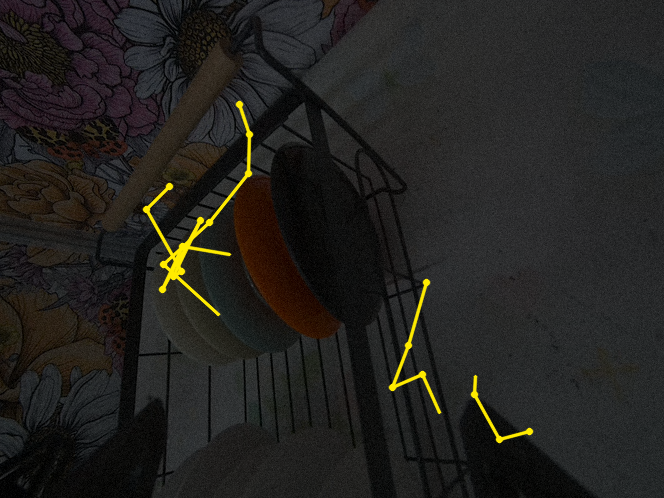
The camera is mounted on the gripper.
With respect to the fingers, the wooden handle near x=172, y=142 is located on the left.
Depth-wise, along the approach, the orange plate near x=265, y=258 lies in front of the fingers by 115 mm.
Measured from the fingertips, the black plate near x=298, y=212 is 125 mm away.
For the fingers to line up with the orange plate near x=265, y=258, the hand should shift 31 mm to the left.
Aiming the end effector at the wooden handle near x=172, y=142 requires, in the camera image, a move up.
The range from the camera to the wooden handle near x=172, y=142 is 238 mm.
